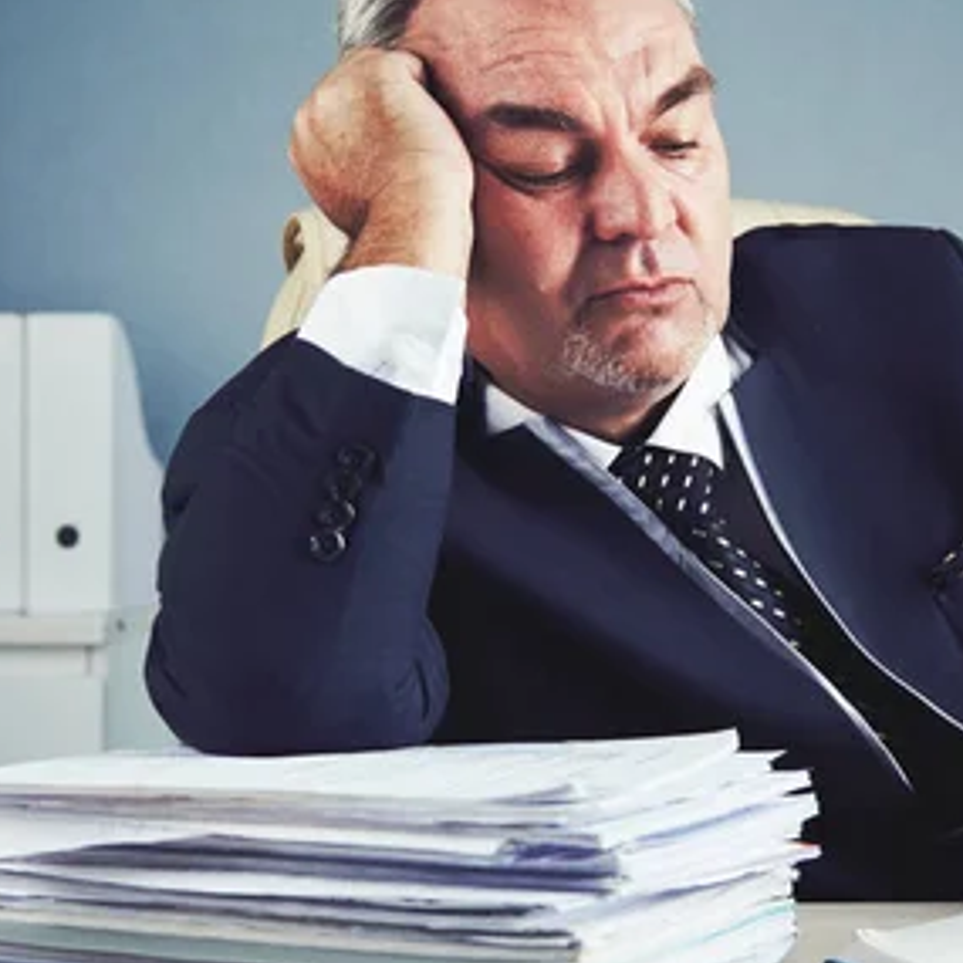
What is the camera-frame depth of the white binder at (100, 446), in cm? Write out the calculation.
Opposite edges: (92, 313), (92, 612)
True size across the line of sight: about 39.8 cm
Size in pixels = 612 - 313 = 299 px
Focal length: about 2150 px
Distance = focal length * true size / size in pixels = 2150 * 39.8 / 299 = 286.2 cm
